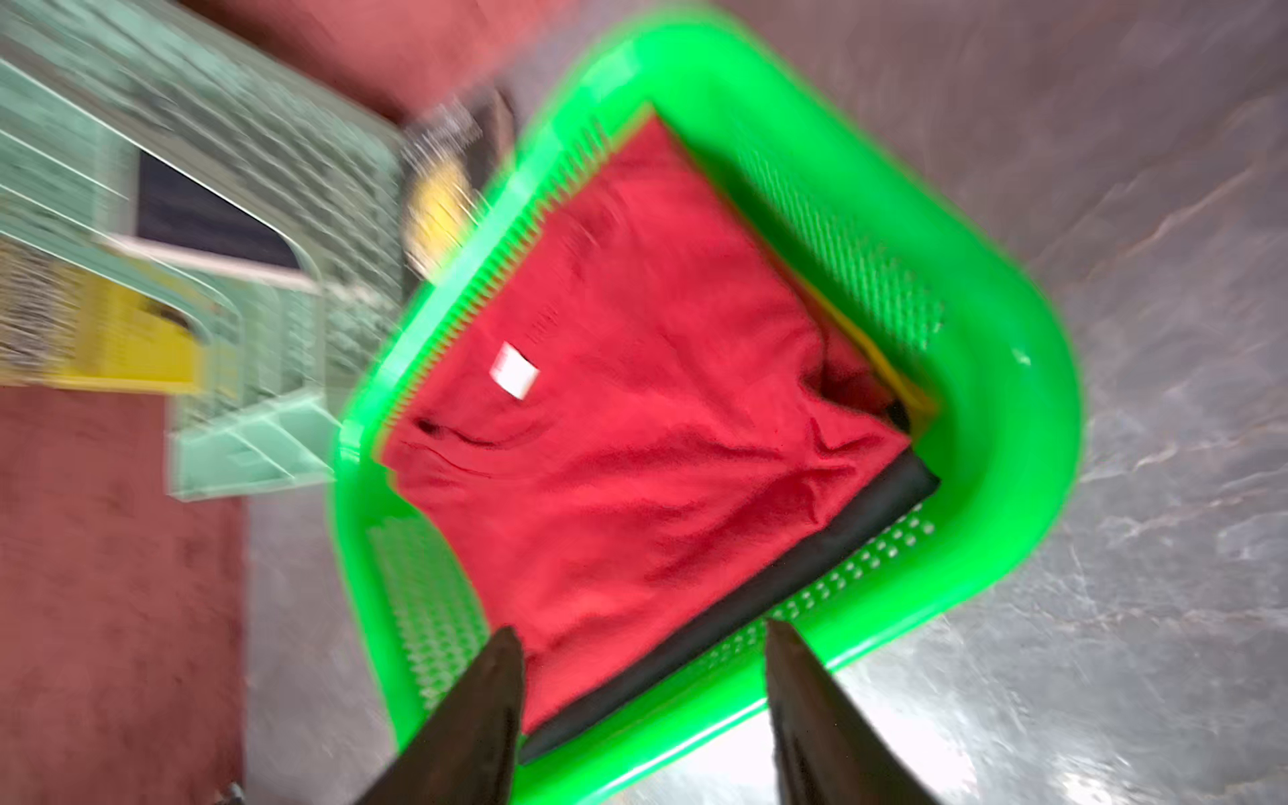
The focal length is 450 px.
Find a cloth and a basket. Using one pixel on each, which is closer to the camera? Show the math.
Cloth: pixel (681, 440), depth ≈ 24.3 cm
Basket: pixel (909, 272), depth ≈ 16.0 cm
Depths: 16.0 < 24.3
Closer: basket
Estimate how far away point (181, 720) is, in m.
0.595
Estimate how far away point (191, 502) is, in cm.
63.7
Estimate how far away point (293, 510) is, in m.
0.571
